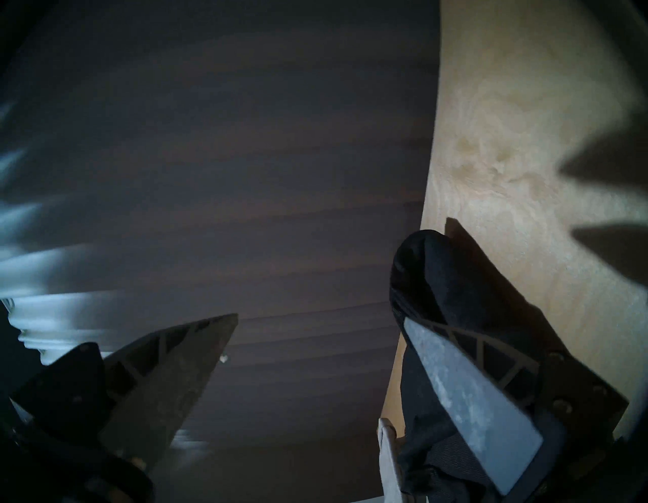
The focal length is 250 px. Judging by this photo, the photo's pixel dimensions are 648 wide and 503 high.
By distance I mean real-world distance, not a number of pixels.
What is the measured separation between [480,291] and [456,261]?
0.036 metres

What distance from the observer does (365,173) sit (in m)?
0.790

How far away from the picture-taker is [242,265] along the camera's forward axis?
93.3 cm

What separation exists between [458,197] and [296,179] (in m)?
0.606

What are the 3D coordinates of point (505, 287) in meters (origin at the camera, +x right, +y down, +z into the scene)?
(0.154, 0.031, 0.189)

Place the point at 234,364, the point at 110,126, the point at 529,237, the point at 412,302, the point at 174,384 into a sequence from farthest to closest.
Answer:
the point at 234,364, the point at 110,126, the point at 412,302, the point at 529,237, the point at 174,384

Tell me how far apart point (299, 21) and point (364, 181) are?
0.485 m

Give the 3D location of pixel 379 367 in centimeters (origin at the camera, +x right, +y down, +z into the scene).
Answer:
(34.4, 68.6, 140.0)

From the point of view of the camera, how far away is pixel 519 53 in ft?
0.418

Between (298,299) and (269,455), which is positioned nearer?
(298,299)

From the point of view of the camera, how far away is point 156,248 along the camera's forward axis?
85.5cm

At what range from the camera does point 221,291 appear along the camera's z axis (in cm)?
98.9

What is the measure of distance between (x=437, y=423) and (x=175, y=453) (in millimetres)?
2866

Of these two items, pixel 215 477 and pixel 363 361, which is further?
pixel 215 477

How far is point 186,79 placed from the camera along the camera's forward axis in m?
0.578

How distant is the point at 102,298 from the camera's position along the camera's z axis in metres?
0.956

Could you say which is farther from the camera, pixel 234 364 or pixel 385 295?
pixel 234 364

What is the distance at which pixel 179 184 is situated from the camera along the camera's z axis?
739mm

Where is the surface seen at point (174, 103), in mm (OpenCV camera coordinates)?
(-401, -403, 606)

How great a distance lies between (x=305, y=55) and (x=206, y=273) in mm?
802

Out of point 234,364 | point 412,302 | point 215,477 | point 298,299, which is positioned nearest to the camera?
point 412,302

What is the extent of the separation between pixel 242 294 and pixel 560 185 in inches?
40.37

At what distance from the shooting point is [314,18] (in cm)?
53.6
